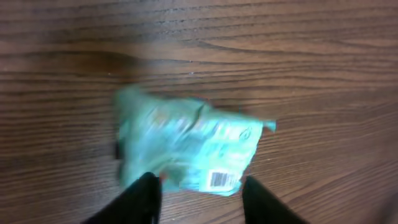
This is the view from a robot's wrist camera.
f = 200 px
Give the along-axis distance from the fingertip plane to the barcode at x=221, y=179. (Unit: centimetres)
Answer: 5.6 centimeters
Does the barcode at x=221, y=179 appear on the left or right relative to the tool tip?
Answer: right
